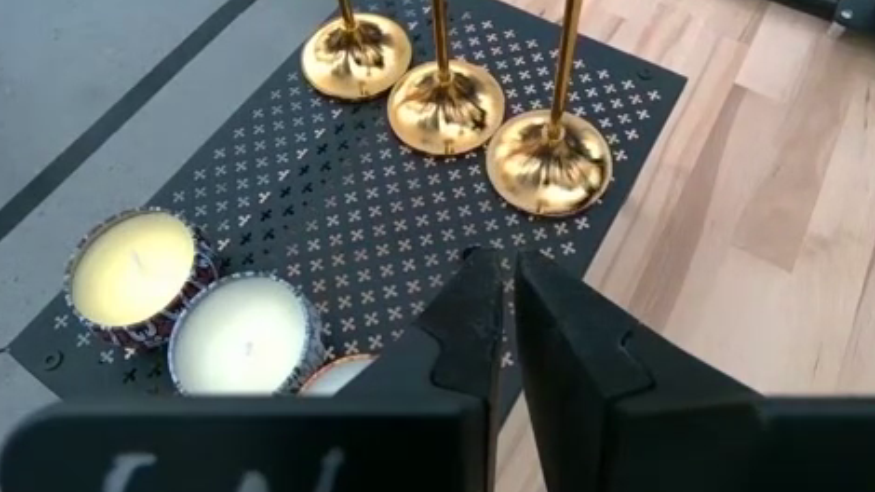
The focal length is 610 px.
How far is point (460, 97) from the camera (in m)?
0.34
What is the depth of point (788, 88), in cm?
52.6
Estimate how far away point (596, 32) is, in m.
0.56
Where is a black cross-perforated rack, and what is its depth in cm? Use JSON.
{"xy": [324, 207], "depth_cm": 32.1}
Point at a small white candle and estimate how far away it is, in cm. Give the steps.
Location: (246, 349)
Endpoints: (174, 335), (315, 335)
Size in pixels = 315 − 174 = 141 px
True size ≈ 6.1 cm
Distance from the camera = focal length × true size ÷ size in pixels = 610 × 6.1 ÷ 141 = 26.4 cm
